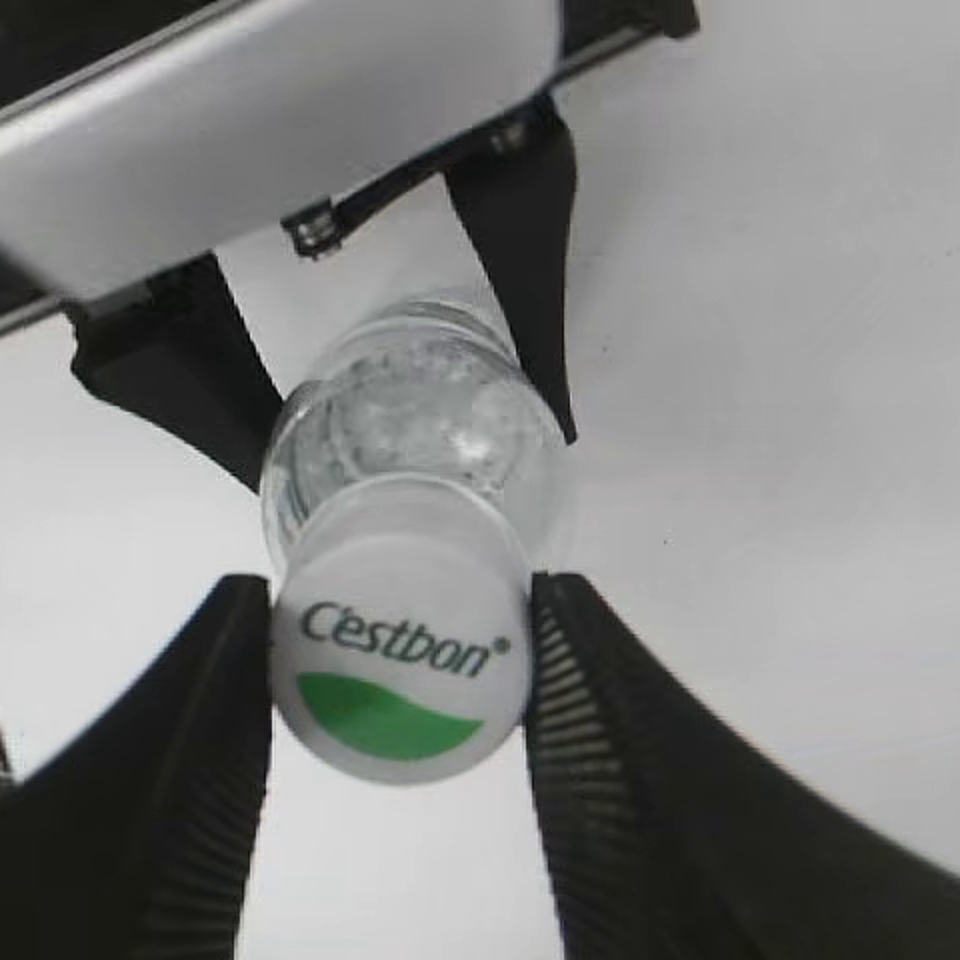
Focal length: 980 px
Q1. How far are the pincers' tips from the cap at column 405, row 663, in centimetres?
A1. 1.2 centimetres

